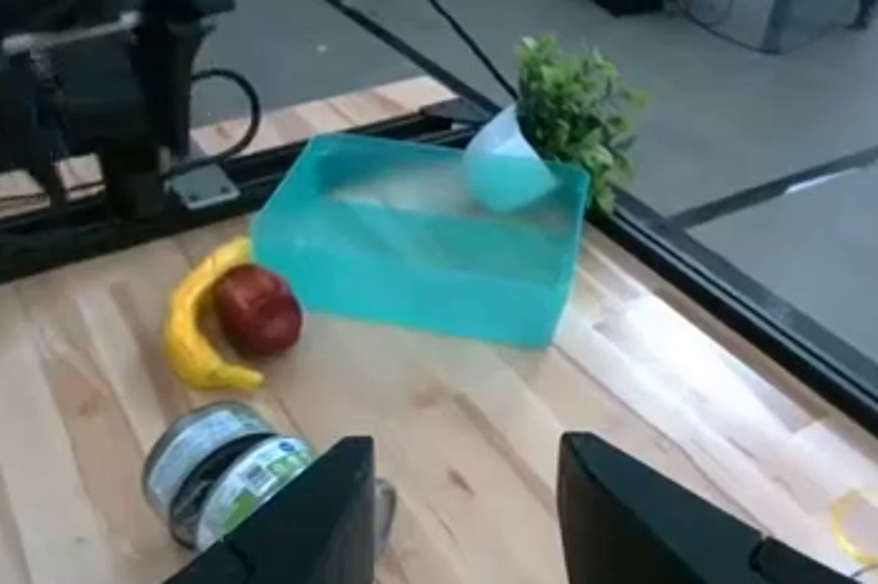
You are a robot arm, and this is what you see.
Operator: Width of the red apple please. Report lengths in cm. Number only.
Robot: 5.7
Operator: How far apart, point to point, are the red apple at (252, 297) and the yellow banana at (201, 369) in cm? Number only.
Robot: 6.4
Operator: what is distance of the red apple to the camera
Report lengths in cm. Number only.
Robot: 59.6
